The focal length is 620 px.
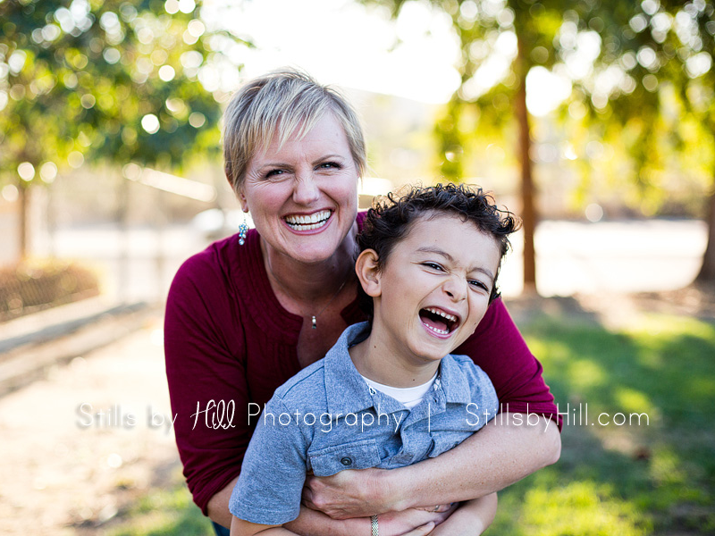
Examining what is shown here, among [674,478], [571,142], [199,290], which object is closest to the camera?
[199,290]

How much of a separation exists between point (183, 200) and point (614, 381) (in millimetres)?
27978

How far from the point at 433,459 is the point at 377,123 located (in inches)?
1788

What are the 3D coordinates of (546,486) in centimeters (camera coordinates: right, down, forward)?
(115, 133, 383)

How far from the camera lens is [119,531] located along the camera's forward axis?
11.0 ft

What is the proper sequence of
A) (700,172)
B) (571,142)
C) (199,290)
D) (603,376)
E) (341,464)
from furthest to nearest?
1. (700,172)
2. (571,142)
3. (603,376)
4. (199,290)
5. (341,464)

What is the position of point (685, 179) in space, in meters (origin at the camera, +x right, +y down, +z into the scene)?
(13.46, -3.65, 25.94)

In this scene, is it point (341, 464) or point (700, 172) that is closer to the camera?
point (341, 464)

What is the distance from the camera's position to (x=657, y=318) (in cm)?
823

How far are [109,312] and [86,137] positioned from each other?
2966 mm

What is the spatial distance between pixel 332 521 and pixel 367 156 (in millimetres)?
1242

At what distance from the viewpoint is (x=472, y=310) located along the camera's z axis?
6.01ft

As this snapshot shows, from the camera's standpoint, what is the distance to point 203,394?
204 centimetres

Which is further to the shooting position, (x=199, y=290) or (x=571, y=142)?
(x=571, y=142)

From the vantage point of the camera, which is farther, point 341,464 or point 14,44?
point 14,44

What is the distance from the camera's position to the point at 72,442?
4.61 metres

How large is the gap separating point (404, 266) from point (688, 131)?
39.9 ft

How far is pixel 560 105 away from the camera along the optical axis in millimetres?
10905

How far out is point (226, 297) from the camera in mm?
2150

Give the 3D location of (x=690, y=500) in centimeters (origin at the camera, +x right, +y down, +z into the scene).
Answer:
(187, 131, 356)

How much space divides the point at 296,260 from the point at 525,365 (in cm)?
85

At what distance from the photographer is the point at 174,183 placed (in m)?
12.2

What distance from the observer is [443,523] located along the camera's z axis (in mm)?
1900
